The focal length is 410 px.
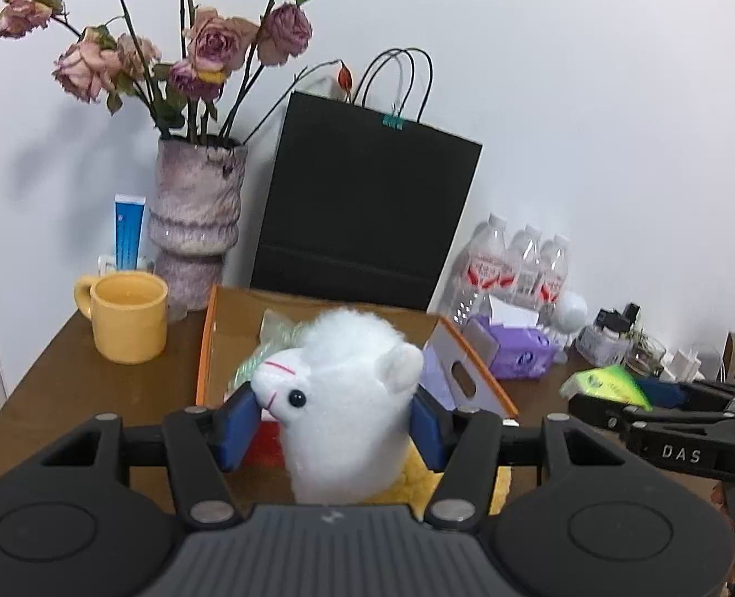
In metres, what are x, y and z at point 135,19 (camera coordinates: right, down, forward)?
(-0.345, -0.431, 0.447)

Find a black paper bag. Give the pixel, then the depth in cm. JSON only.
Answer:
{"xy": [366, 202], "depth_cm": 52.4}

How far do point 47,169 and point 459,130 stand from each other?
2.305 feet

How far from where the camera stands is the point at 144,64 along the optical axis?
0.38 meters

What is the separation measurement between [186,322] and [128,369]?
5.24 inches

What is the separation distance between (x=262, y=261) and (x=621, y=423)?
1.511ft

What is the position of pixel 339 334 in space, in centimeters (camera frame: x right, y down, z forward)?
(-1.0, 1.3, 14.4)

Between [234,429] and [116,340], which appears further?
[116,340]

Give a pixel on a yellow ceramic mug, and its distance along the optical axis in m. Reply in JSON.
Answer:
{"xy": [129, 317], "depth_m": 0.397}

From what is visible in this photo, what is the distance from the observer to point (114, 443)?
0.07 meters

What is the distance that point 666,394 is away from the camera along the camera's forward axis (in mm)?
230

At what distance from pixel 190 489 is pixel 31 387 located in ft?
1.40

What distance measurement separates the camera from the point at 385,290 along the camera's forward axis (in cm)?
58.1

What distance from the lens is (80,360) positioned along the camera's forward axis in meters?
0.40

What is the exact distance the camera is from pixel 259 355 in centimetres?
44.9

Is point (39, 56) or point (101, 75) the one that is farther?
point (39, 56)

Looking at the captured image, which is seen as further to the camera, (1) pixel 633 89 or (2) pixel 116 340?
(1) pixel 633 89

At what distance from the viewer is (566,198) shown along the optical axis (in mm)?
695

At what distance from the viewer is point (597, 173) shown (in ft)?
2.23
